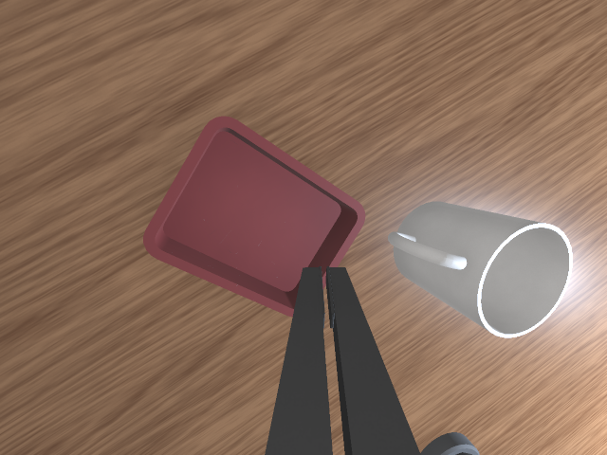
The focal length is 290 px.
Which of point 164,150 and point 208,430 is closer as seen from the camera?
point 164,150

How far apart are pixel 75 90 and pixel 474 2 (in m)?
0.321

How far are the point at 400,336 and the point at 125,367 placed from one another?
26.4 cm

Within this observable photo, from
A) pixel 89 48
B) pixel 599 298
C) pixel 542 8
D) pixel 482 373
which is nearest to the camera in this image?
pixel 89 48

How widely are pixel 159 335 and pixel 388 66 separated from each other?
0.294 m

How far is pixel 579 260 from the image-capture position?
37.2 cm

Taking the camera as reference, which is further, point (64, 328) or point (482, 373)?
point (482, 373)

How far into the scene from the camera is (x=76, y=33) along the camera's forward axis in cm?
18.3

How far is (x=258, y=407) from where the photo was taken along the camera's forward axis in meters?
0.287

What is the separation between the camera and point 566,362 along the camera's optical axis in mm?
417

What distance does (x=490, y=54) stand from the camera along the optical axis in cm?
26.8

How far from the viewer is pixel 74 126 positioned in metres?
0.194

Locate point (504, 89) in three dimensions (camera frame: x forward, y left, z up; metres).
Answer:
(0.281, -0.193, 0.133)

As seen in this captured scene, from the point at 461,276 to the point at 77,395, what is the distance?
0.313m

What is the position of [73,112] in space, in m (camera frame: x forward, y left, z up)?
(0.192, 0.151, 0.076)

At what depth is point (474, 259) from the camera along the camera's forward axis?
0.658 ft

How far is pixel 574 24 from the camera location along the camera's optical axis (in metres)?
0.286
